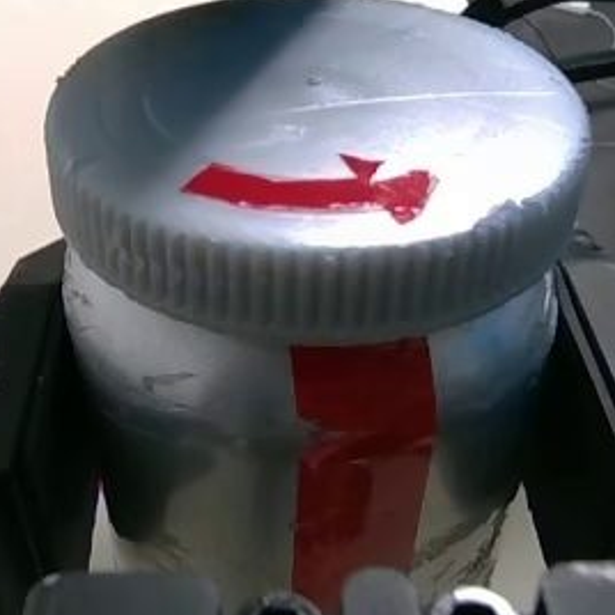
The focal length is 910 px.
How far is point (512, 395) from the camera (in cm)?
9.7
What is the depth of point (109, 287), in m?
0.095
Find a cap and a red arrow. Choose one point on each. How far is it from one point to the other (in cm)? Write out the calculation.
Cap: at (317, 170), depth ~ 8.9 cm
Red arrow: at (405, 193), depth ~ 8.6 cm
Offset across the image ~ 0.8 cm
Depth offset = 8.9 - 8.6 = 0.3 cm
Distance = sqrt(offset across the image**2 + depth offset**2) = sqrt(0.8**2 + 0.3**2) = 0.9 cm
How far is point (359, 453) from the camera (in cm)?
9.1
